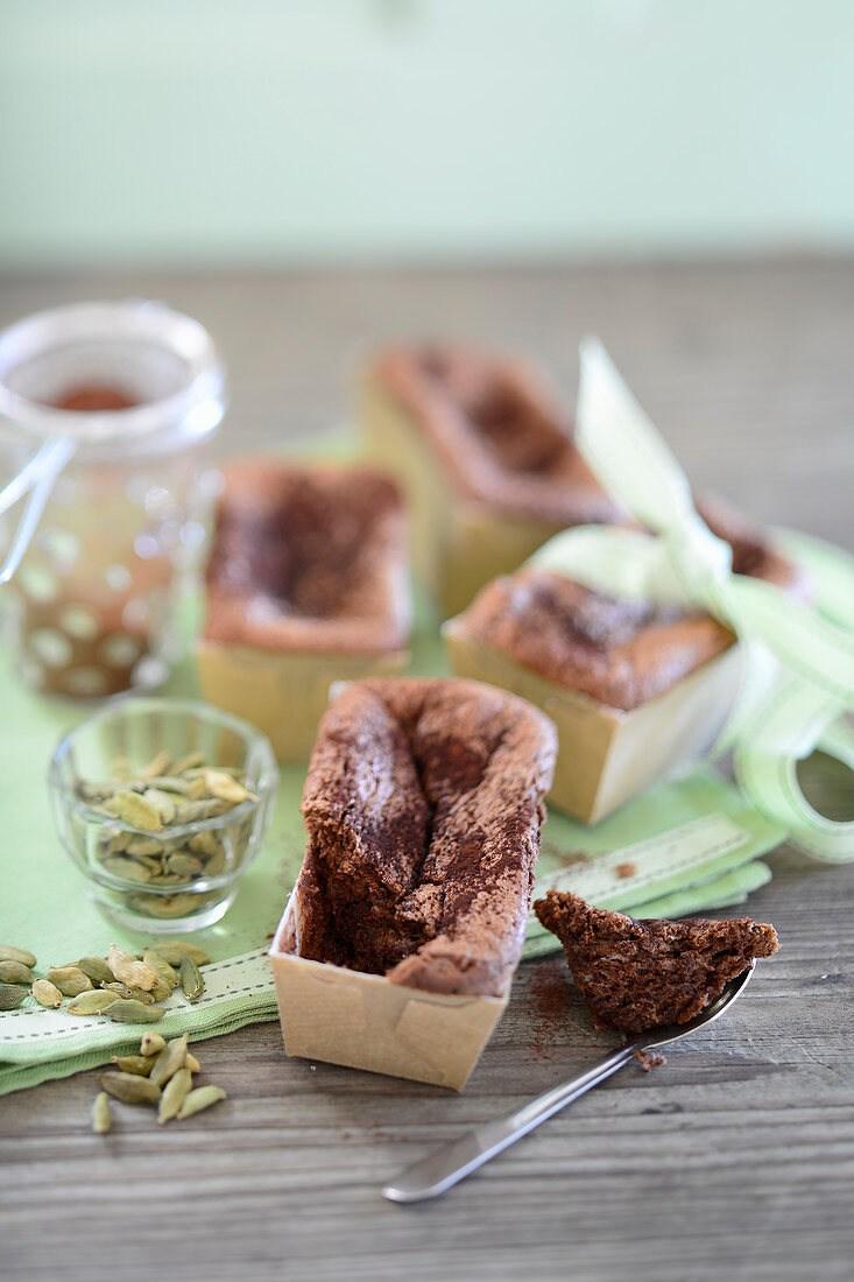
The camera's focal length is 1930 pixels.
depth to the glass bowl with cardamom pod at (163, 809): 45 cm
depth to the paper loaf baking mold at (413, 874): 43 cm
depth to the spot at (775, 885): 48 cm
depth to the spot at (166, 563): 53 cm
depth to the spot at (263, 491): 54 cm
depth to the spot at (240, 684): 50 cm
